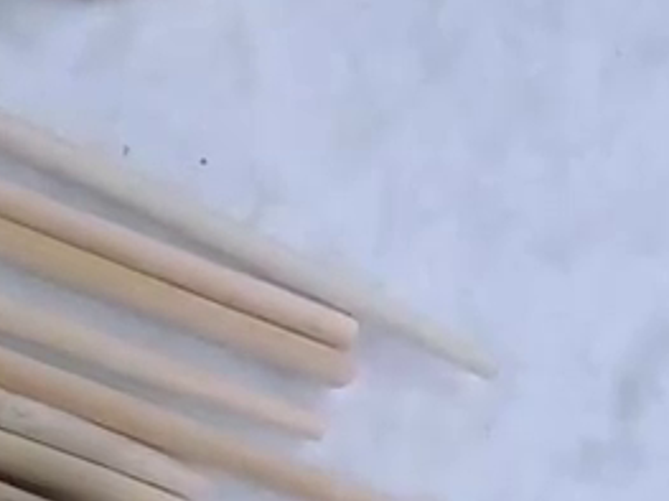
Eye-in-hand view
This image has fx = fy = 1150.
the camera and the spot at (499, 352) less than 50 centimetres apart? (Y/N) Y
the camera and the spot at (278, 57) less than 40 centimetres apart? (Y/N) Y
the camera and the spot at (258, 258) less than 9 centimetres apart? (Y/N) N
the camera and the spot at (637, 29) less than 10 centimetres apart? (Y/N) N
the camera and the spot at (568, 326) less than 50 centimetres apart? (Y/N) Y
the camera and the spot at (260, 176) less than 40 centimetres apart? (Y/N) Y
